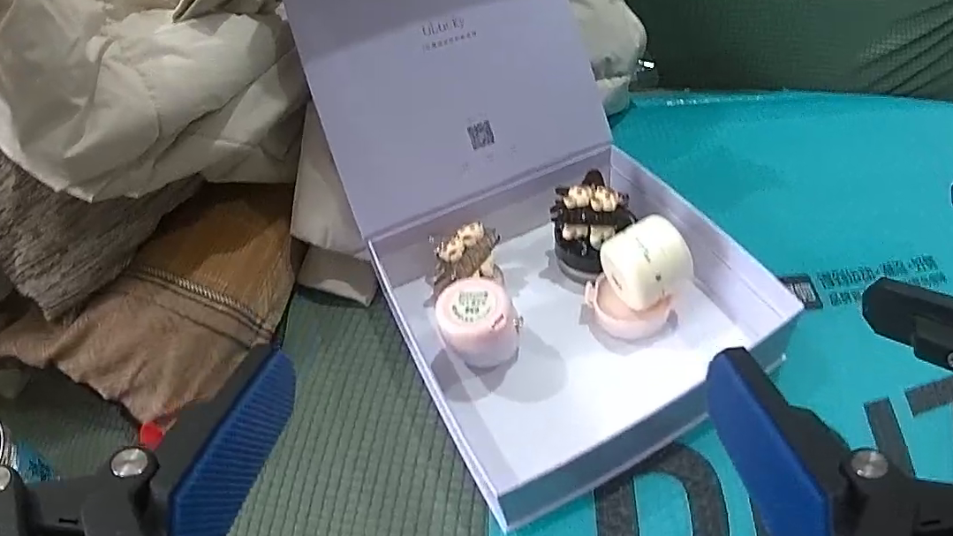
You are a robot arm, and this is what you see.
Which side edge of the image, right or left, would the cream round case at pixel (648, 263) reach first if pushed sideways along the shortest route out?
right
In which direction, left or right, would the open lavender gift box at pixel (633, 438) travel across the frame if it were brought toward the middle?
left
